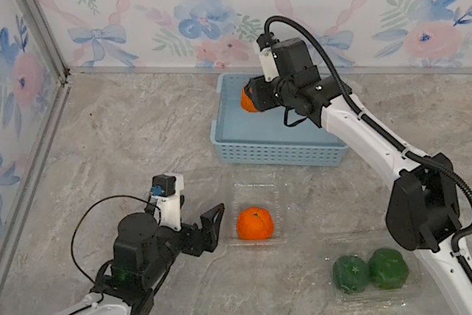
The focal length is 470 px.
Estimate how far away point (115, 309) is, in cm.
62.7
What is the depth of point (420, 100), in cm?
117.4
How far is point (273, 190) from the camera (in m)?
1.013
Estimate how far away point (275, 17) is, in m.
0.829
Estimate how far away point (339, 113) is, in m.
0.756
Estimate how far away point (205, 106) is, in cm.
116.1
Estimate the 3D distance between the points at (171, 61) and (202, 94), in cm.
14.1
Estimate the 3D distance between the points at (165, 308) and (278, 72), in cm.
47.4
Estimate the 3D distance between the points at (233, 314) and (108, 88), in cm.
64.4
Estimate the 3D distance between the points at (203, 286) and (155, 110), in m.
0.453
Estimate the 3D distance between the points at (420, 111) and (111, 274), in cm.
80.0
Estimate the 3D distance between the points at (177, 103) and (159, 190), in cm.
44.1
